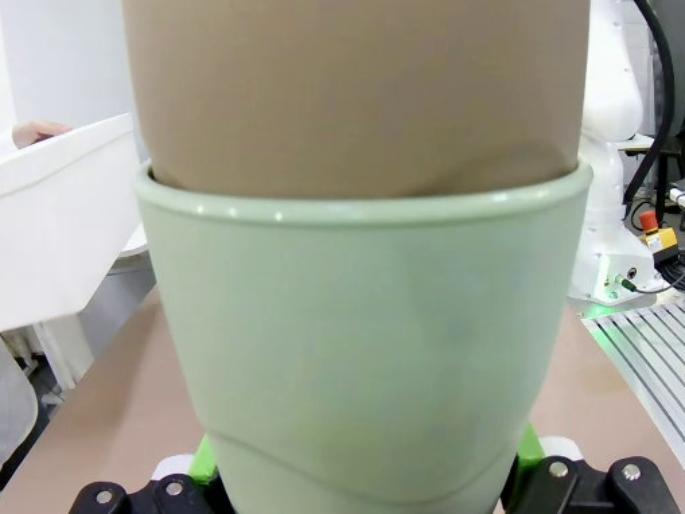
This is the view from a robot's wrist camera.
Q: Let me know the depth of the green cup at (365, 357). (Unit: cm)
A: 6.5 cm, roughly.
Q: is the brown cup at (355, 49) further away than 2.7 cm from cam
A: yes
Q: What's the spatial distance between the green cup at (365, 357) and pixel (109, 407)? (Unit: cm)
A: approx 50.6 cm
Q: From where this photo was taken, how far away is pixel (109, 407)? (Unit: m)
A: I'd estimate 0.474 m.
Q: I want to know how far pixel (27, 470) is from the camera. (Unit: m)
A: The depth is 0.377 m.
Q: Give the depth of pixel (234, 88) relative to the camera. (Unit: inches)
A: Around 2.2 in.
